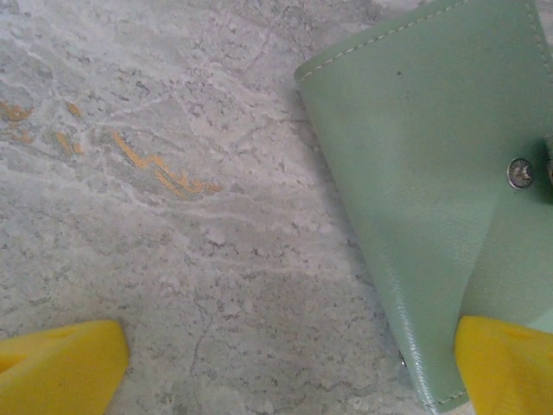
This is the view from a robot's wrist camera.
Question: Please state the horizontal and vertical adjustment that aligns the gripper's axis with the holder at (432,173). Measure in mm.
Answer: 37 to the right and 43 up

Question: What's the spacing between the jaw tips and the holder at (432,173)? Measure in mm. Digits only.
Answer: 58

